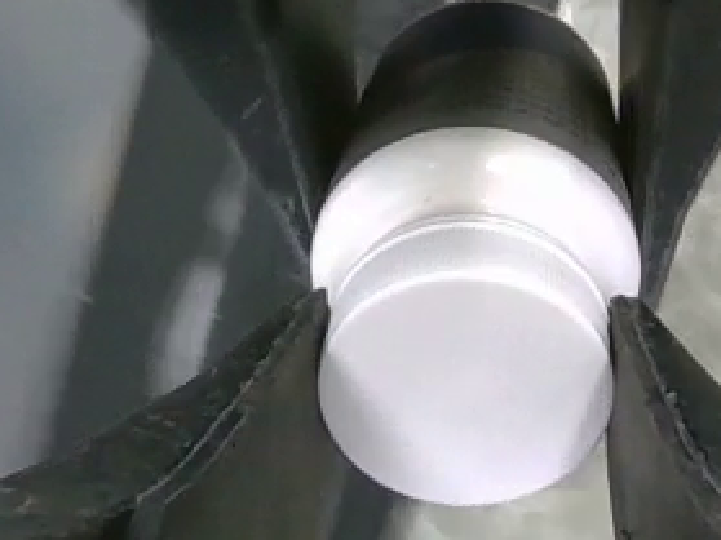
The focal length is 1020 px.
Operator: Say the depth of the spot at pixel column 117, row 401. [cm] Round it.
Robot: 42
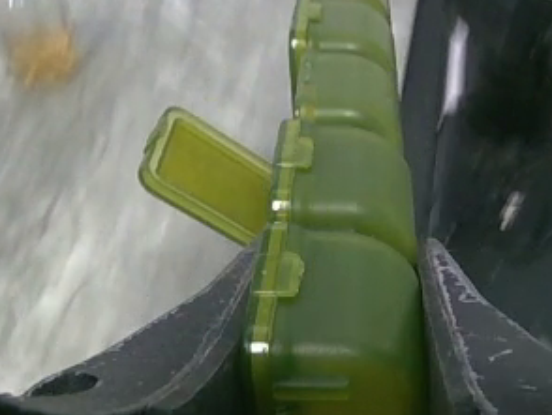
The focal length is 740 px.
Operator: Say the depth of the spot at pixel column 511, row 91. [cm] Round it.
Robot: 44
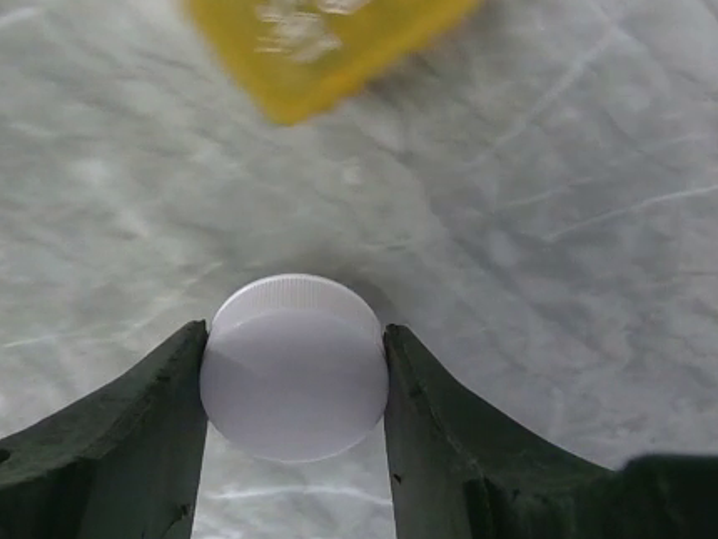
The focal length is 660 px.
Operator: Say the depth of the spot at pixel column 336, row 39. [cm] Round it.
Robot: 10
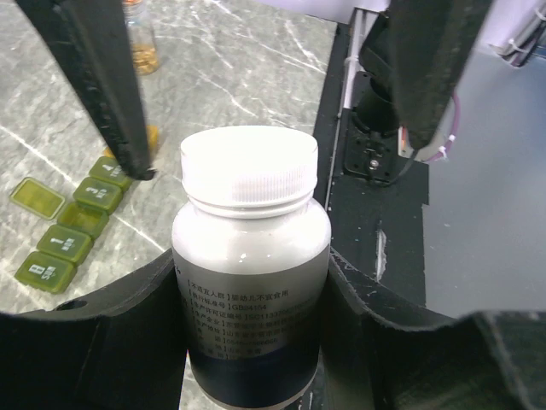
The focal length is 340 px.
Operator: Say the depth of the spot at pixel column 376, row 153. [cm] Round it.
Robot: 43
